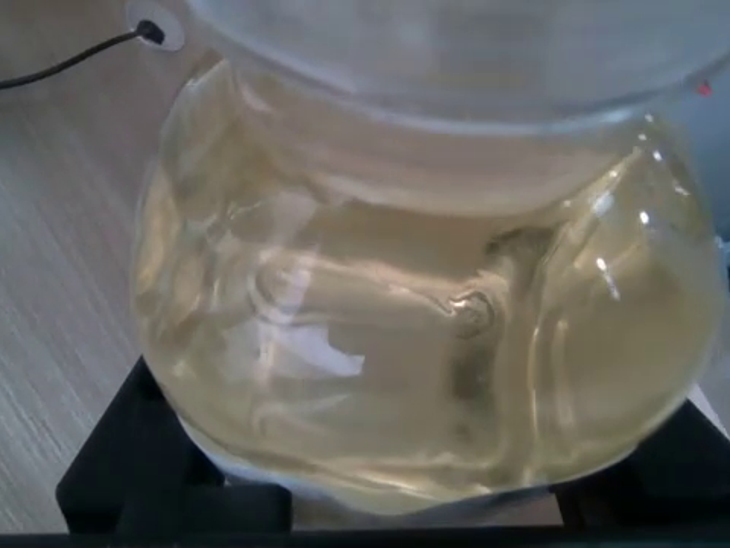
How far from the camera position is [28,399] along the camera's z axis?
0.268 metres

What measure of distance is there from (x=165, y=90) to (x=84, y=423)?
0.976 ft

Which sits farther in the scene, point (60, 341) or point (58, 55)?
point (58, 55)

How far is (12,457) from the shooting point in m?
0.253

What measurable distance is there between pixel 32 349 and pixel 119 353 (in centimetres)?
5.1

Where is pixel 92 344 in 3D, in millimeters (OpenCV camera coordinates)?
(-176, 45, 305)

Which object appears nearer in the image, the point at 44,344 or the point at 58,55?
the point at 44,344

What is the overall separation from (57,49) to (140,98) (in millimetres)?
69

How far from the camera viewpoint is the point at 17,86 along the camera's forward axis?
33.1 centimetres

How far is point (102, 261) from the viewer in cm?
33.1

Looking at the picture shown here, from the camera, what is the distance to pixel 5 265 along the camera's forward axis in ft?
0.936

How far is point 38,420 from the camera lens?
26.8cm

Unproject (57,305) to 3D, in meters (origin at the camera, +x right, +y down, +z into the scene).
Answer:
(-0.195, 0.020, 0.299)

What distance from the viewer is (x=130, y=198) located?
36.6 centimetres

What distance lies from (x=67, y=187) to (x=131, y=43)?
0.171 metres

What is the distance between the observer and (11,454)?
25.3cm
